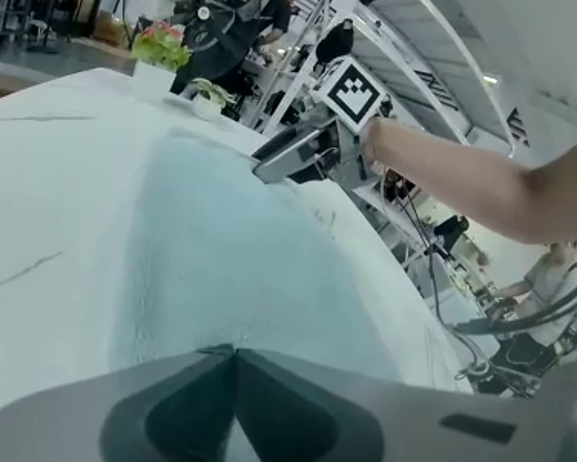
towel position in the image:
<235, 235>
